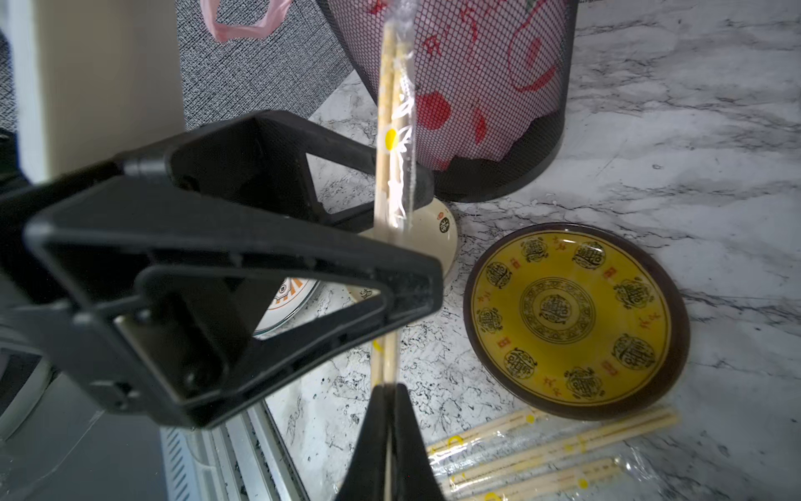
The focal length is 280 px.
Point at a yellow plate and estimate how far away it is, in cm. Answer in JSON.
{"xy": [577, 322], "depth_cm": 22.9}
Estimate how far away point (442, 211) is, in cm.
33.9
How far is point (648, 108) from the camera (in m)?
0.306
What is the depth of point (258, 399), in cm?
8.8
